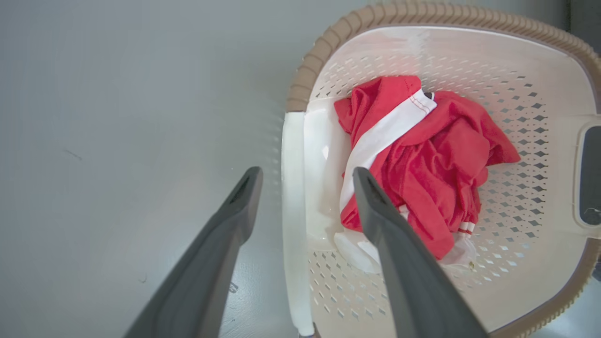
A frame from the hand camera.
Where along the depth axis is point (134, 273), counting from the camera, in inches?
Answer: 9.1 in
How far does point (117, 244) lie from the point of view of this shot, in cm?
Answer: 22.5 cm
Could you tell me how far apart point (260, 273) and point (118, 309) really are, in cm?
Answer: 15.2 cm
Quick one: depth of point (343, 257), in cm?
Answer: 23.2 cm
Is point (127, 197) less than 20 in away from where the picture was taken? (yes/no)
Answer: yes
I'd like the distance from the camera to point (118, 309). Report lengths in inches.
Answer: 9.1 in
